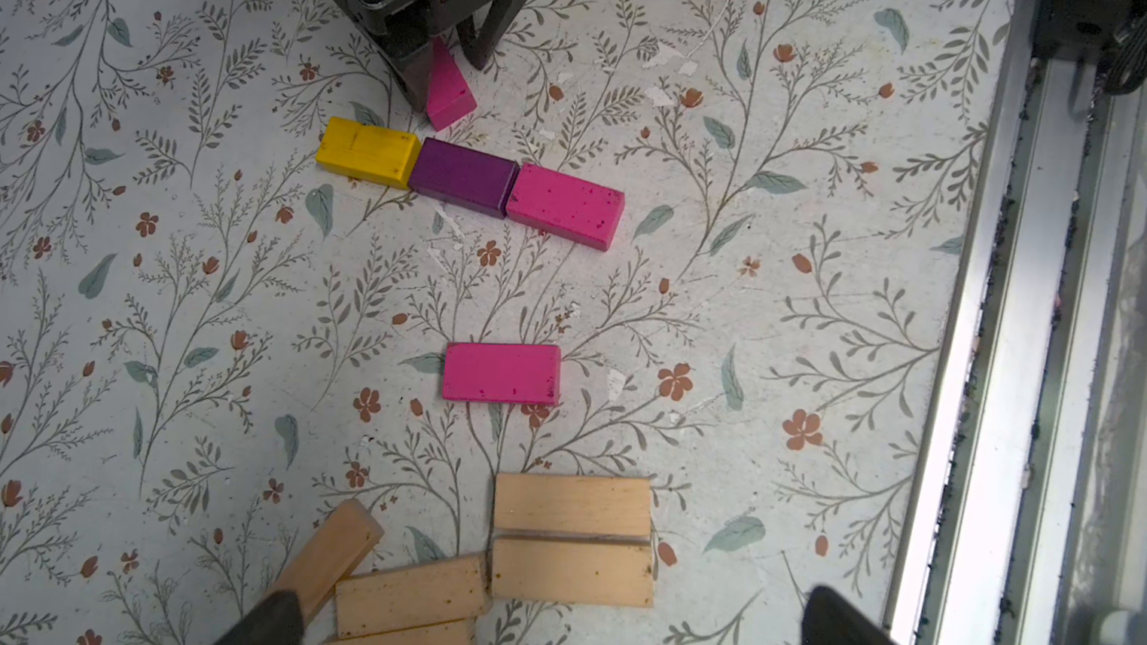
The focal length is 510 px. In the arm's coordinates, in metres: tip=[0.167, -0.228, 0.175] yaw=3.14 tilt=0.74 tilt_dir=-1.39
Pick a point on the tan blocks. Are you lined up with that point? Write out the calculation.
Tan blocks: at (572, 551)
Going straight down, the gripper lands at: (602, 526)
Error right in the image ≈ -0.014 m
Error up in the image ≈ -0.010 m
Image right, in the arm's axes = (cos(yaw), sin(yaw)) = (cos(3.14), sin(3.14)) = (-1.000, 0.002)
Image up, in the arm's axes = (-sin(yaw), cos(yaw)) = (-0.002, -1.000)
Move = error right × image right + error up × image up = -0.014 × (-1.000, 0.002) + (-0.010) × (-0.002, -1.000) = (0.014, 0.010) m
Goal = tip + move = (0.167, -0.228) + (0.014, 0.010) = (0.181, -0.218) m
Length of the move = √(0.014² + 0.010²) = 0.017 m
Lined up (within 0.02 m)? 0.017 < 0.02, so yes
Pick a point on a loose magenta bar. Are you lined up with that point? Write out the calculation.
Loose magenta bar: at (501, 372)
Going straight down, the gripper lands at: (602, 526)
Error right in the image ≈ -0.049 m
Error up in the image ≈ 0.070 m
Image right, in the arm's axes = (cos(yaw), sin(yaw)) = (cos(3.14), sin(3.14)) = (-1.000, 0.002)
Image up, in the arm's axes = (-sin(yaw), cos(yaw)) = (-0.002, -1.000)
Move = error right × image right + error up × image up = -0.049 × (-1.000, 0.002) + 0.070 × (-0.002, -1.000) = (0.049, -0.070) m
Goal = tip + move = (0.167, -0.228) + (0.049, -0.070) = (0.216, -0.298) m
Length of the move = √(0.049² + (-0.070)²) = 0.085 m
Lined up (within 0.02 m)? 0.085 ≥ 0.02, so no
